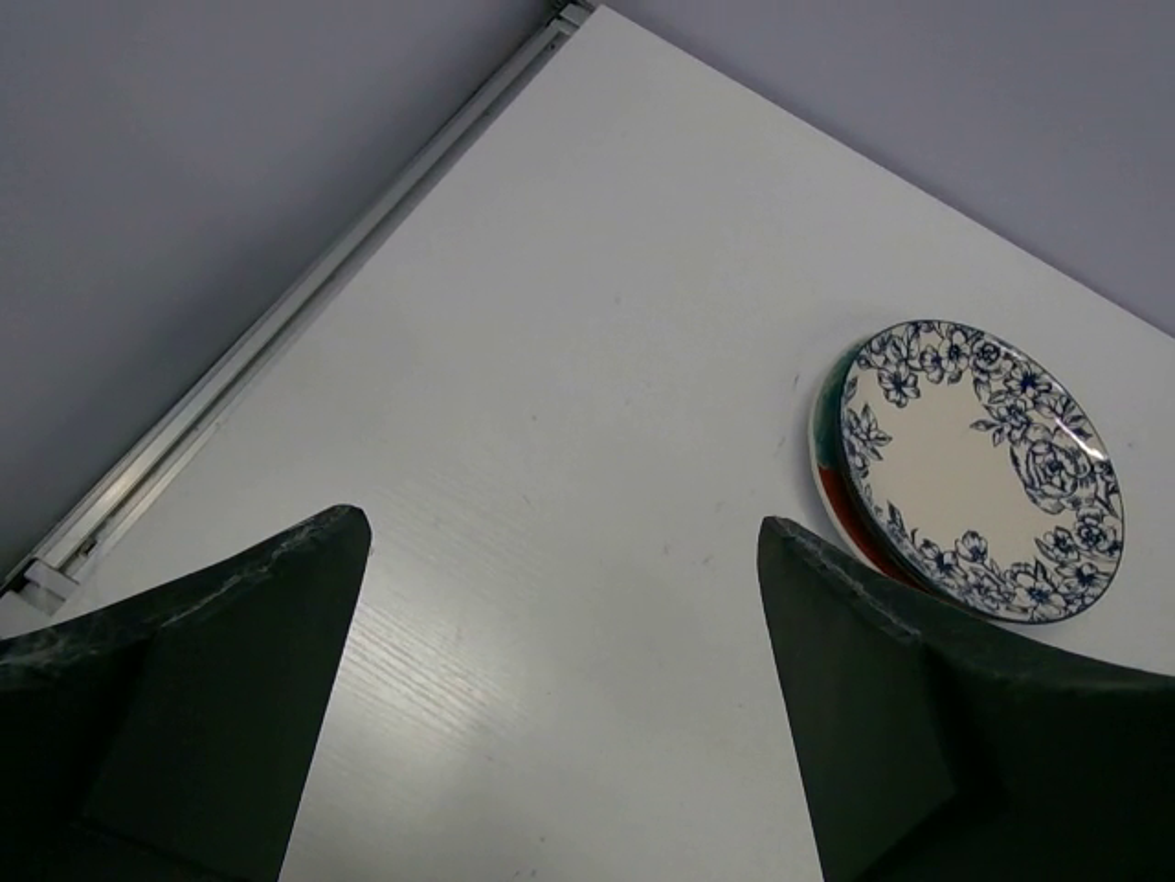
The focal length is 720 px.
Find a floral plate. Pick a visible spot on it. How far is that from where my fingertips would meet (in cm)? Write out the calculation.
Where the fingertips would meet: pixel (557, 528), depth ≈ 14.9 cm
Floral plate: pixel (977, 467), depth ≈ 48.6 cm
Ahead = object depth - fingertip depth = 48.6 - 14.9 = 33.7 cm
Right of the fingertips ≈ 27.1 cm
Down from the fingertips ≈ -0.3 cm
Distance = √(ahead² + right² + down²) = √(33.7² + 27.1² + (-0.3)²) = 43.2 cm
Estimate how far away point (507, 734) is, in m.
0.381
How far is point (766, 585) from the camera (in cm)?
14.2
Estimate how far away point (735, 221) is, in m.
0.570
